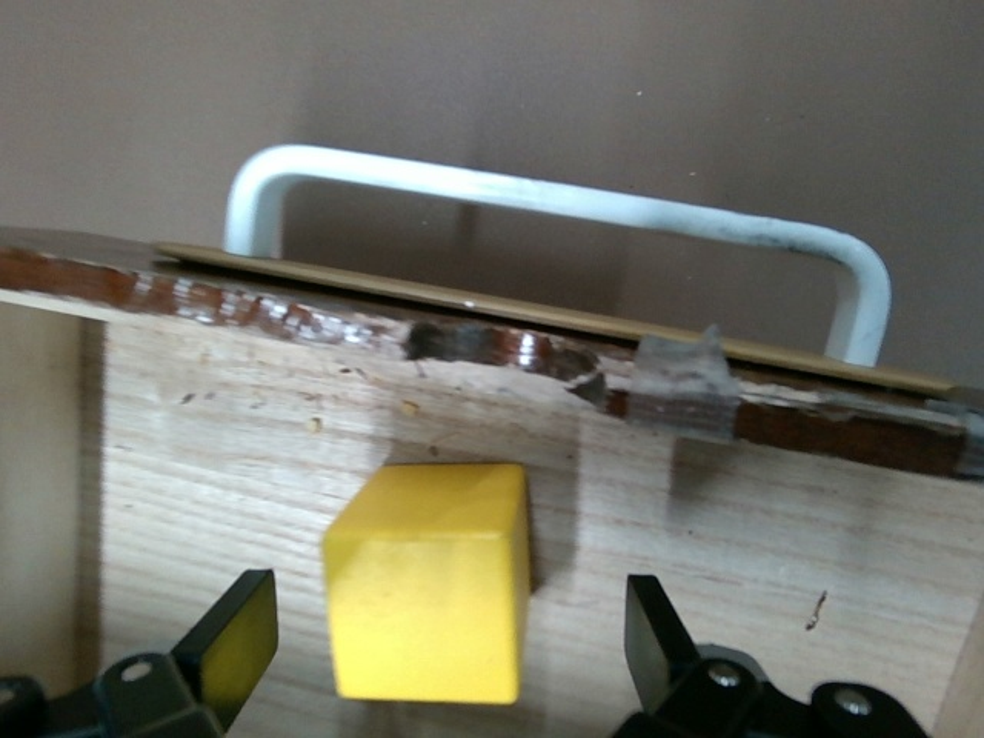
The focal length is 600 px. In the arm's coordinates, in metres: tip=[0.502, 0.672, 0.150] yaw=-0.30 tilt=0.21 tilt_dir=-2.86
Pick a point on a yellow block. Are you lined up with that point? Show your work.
Yellow block: at (425, 552)
Where the gripper would land: (456, 587)
Gap right in the picture ≈ -0.005 m
Gap up in the picture ≈ 0.018 m
Picture right, in the arm's axes = (cos(yaw), sin(yaw)) = (cos(-0.30), sin(-0.30)) = (0.955, -0.296)
Picture up, in the arm's axes = (-sin(yaw), cos(yaw)) = (0.296, 0.955)
Move = gap right * picture right + gap up * picture up = -0.005 * (0.955, -0.296) + 0.018 * (0.296, 0.955) = (0.001, 0.019) m
Target = tip + move = (0.502, 0.672) + (0.001, 0.019) = (0.503, 0.691) m
Length of the move = sqrt(0.001^2 + 0.019^2) = 0.019 m
Lined up (within 0.02 m)? 0.019 < 0.02, so yes
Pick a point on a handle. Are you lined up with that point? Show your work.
Handle: at (262, 185)
Where the gripper would land: (456, 587)
Gap right in the picture ≈ -0.050 m
Gap up in the picture ≈ 0.108 m
Picture right, in the arm's axes = (cos(yaw), sin(yaw)) = (cos(-0.30), sin(-0.30)) = (0.955, -0.296)
Picture up, in the arm's axes = (-sin(yaw), cos(yaw)) = (0.296, 0.955)
Move = gap right * picture right + gap up * picture up = -0.050 * (0.955, -0.296) + 0.108 * (0.296, 0.955) = (-0.016, 0.118) m
Target = tip + move = (0.502, 0.672) + (-0.016, 0.118) = (0.486, 0.790) m
Length of the move = sqrt((-0.016)^2 + 0.118^2) = 0.119 m
Lined up (within 0.02 m)? 0.119 >= 0.02, so no
